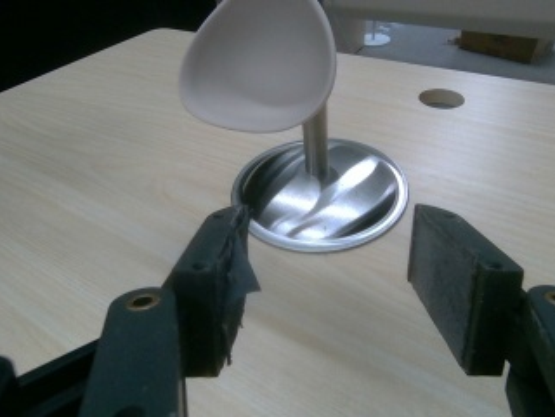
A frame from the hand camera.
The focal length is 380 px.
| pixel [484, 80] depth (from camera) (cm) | 42.8 |
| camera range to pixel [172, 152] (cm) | 38.5 |
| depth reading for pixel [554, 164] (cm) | 31.1 |
